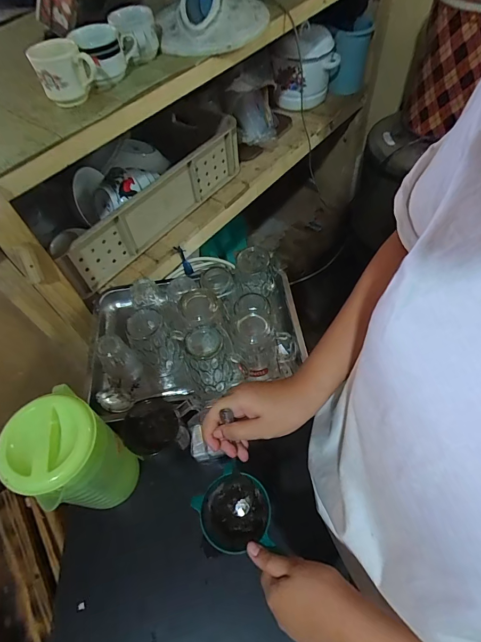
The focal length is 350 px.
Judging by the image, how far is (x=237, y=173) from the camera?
100.9cm

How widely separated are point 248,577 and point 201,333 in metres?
0.344

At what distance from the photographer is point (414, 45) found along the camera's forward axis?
4.033ft

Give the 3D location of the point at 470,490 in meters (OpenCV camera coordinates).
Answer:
(0.114, 0.085, 0.174)

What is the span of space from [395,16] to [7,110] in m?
1.166

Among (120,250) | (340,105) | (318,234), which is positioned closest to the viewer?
(120,250)

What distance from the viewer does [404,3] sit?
44.07 inches

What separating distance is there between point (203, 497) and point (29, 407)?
0.745 feet

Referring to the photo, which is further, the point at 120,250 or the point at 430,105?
the point at 430,105

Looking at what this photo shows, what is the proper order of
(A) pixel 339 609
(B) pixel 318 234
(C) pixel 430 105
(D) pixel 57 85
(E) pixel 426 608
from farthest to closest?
(B) pixel 318 234 → (C) pixel 430 105 → (D) pixel 57 85 → (A) pixel 339 609 → (E) pixel 426 608

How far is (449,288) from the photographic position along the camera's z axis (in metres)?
0.198

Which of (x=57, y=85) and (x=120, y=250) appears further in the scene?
(x=120, y=250)

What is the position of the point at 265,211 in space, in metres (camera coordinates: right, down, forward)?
(0.106, -0.477, 1.570)

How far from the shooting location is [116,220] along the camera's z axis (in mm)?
747

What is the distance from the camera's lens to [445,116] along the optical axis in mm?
956

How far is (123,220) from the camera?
2.526 feet

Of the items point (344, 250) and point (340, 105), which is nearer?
point (340, 105)

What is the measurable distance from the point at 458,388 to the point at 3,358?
0.741m

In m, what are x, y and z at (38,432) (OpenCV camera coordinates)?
(-0.224, 0.124, 0.381)

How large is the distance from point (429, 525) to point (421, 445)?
0.047m

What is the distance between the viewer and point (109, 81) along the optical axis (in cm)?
62.4

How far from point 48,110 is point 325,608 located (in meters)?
0.778

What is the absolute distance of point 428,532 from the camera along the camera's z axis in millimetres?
203
